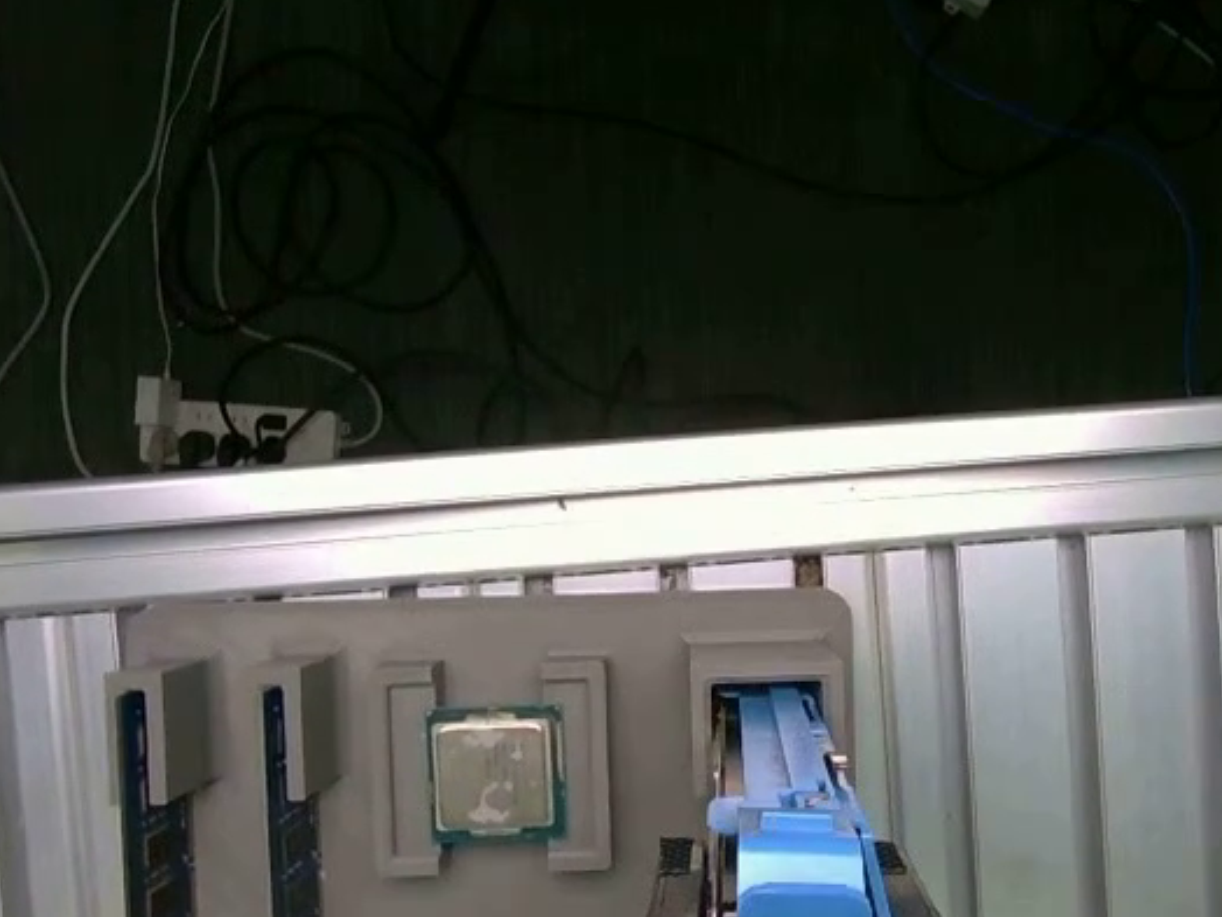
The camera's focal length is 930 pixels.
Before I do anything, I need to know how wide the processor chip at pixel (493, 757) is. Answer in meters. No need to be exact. 0.03 m
